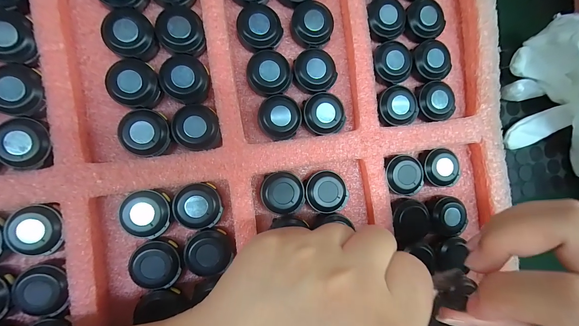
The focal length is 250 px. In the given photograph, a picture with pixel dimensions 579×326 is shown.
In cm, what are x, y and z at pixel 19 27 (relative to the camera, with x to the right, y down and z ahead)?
(-15.3, -7.7, 14.1)

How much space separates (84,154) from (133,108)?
0.128ft

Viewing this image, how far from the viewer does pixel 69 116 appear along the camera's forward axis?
0.15m

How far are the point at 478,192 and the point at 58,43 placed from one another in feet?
1.00

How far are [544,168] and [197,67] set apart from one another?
0.31m

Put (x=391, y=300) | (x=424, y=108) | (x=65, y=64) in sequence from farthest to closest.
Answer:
(x=424, y=108) > (x=65, y=64) > (x=391, y=300)

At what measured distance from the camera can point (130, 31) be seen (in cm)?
15.1

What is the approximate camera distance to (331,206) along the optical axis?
17.2cm

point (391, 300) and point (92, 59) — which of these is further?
point (92, 59)

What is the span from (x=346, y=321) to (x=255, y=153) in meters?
0.11

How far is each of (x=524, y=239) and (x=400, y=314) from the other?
0.07 meters

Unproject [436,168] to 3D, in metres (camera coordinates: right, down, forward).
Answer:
(0.109, 0.004, 0.185)

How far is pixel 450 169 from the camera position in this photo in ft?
0.61

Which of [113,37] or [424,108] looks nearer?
[113,37]

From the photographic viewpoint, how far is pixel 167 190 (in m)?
0.17

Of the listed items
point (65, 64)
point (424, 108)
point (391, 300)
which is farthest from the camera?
point (424, 108)

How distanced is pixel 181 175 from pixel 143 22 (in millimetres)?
97

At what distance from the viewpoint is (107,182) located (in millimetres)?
150

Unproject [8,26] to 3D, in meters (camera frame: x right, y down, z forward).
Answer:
(-0.157, -0.076, 0.139)

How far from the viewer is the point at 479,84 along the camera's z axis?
191 millimetres

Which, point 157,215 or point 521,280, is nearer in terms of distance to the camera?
point 521,280

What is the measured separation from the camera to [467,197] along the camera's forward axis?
20.1 centimetres

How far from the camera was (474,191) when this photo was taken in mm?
201
